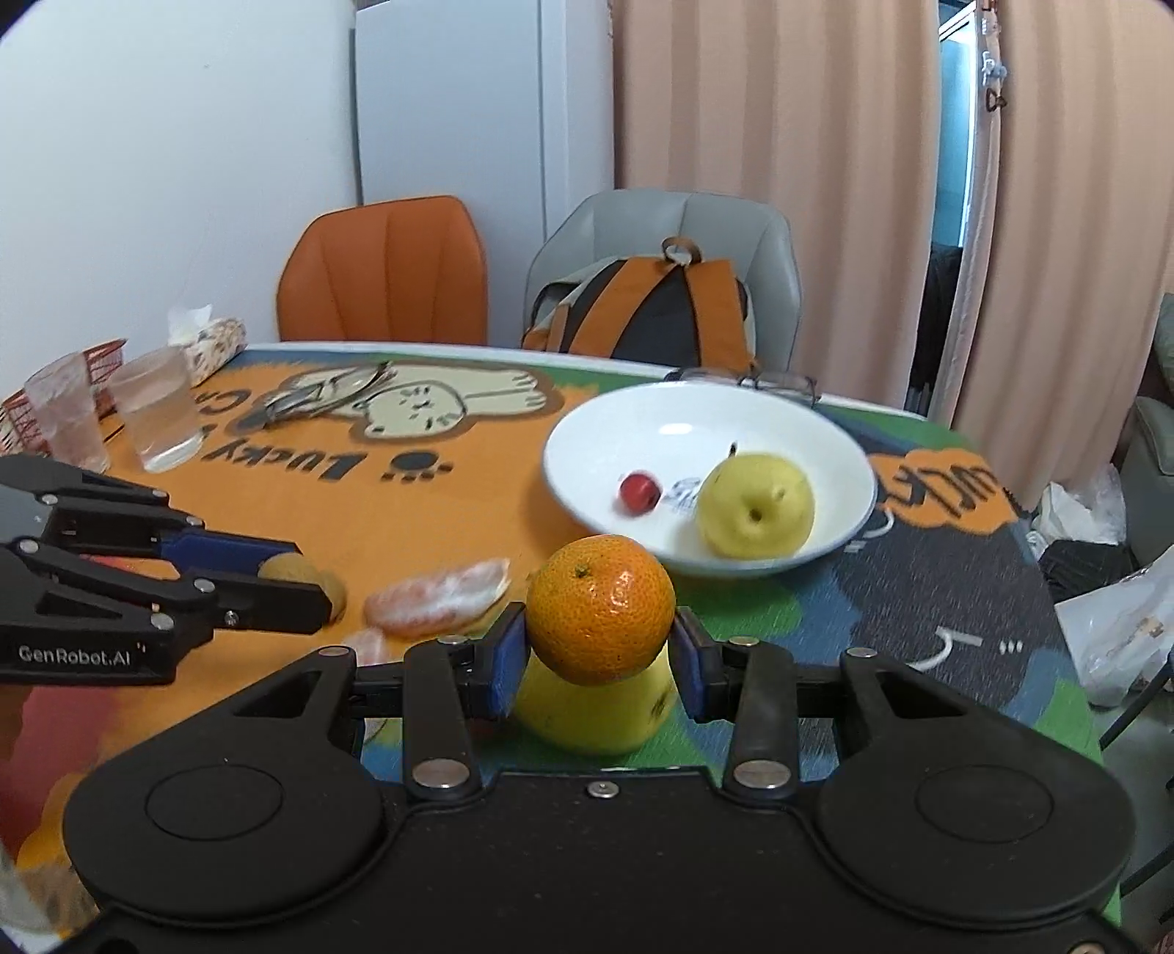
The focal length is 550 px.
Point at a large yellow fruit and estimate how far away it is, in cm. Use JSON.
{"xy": [756, 501], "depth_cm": 24.8}
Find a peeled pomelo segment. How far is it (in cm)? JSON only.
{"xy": [434, 604], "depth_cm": 24.7}
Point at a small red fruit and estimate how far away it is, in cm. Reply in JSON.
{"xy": [637, 488], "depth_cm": 31.9}
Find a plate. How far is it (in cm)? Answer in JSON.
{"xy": [674, 432], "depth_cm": 39.2}
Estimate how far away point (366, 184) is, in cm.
108.1
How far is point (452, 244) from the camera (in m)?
1.02
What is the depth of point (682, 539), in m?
0.31
